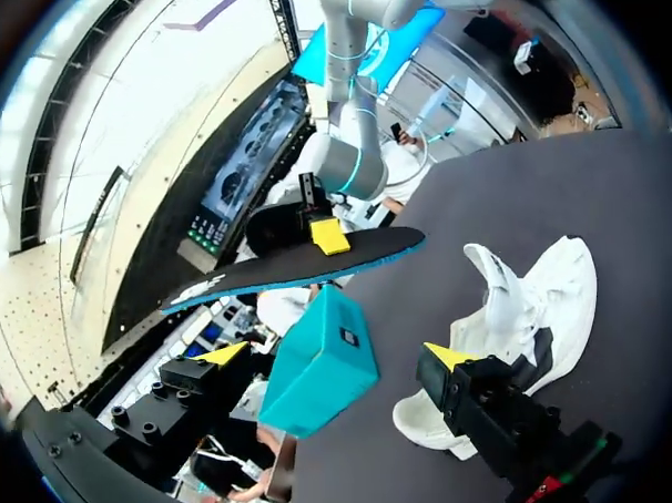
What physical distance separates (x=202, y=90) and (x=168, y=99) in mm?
889

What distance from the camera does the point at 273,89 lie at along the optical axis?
5.43m

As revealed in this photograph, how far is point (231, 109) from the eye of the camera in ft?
15.31

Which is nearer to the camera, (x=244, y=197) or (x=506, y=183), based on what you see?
(x=506, y=183)

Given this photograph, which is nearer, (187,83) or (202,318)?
(187,83)

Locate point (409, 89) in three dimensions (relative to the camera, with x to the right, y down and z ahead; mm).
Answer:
(1257, -2803, 3185)

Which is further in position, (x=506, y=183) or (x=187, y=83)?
(x=187, y=83)

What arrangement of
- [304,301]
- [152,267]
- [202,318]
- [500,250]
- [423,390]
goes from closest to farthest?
[423,390] < [500,250] < [304,301] < [152,267] < [202,318]

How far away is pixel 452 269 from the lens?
443mm

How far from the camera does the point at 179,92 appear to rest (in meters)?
3.24

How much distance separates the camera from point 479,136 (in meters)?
1.66

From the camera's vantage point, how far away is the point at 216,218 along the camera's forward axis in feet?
20.74

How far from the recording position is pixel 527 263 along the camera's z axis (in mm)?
266

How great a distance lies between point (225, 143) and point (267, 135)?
1.25 meters

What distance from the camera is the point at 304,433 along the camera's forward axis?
463 millimetres

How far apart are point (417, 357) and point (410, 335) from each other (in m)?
0.06

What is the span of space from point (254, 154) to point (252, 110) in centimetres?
134.1

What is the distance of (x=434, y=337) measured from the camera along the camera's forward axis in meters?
0.37

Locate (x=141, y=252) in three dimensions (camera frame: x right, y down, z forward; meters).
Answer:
(-5.244, -0.031, 4.722)

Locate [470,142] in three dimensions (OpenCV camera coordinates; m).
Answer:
(1.306, -1.074, 1.834)

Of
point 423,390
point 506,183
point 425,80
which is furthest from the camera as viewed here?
point 425,80

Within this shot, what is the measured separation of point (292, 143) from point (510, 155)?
694.0 centimetres
